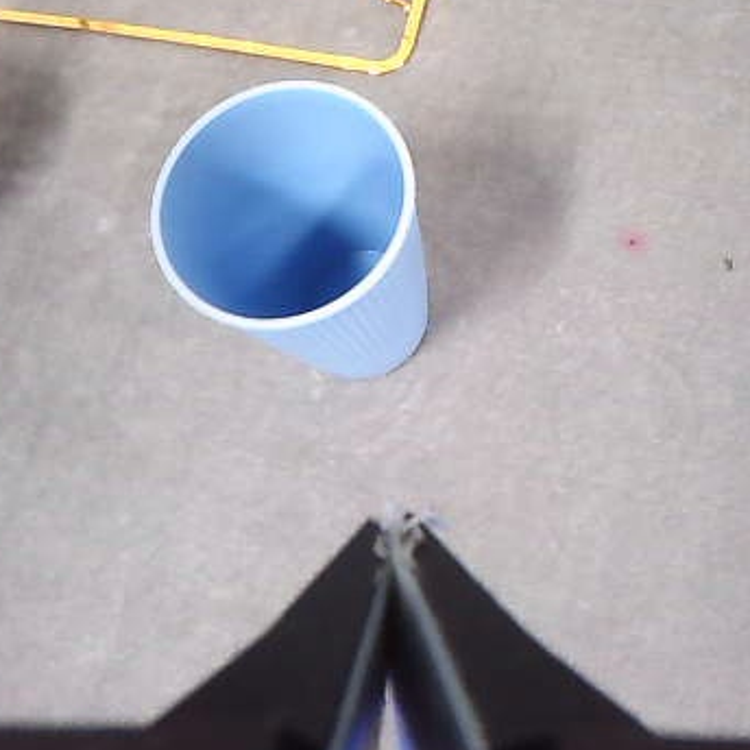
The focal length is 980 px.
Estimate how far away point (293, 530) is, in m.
0.378
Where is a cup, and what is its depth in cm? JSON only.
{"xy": [282, 223], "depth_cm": 36.7}
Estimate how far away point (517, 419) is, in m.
0.374
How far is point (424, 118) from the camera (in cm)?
41.7
